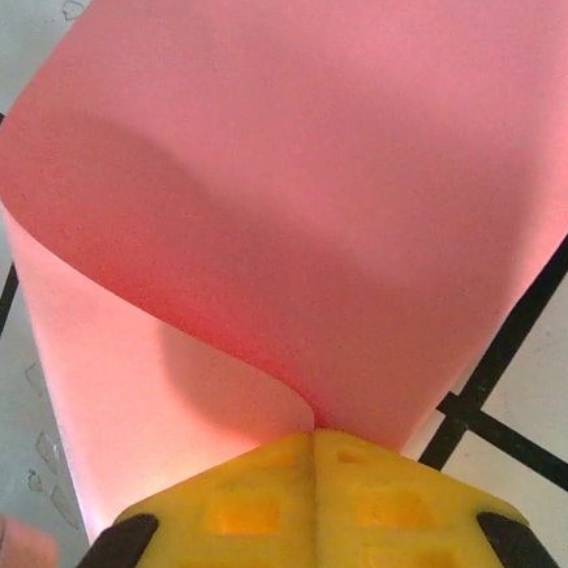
offset from gripper axis to the pink sheet at [309, 163]:
Left: 1 mm, then up: 49 mm
remaining stroke from the fingertips to the pink sheet at [309, 163]:
21 mm
